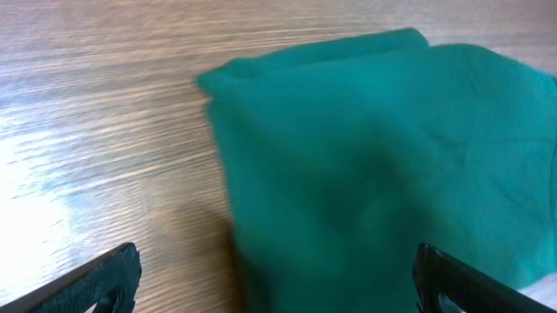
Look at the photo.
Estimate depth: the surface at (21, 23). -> 5.3 inches
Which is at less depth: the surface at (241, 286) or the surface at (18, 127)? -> the surface at (18, 127)
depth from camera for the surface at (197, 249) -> 6.2 inches
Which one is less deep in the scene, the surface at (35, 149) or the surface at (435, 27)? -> the surface at (35, 149)
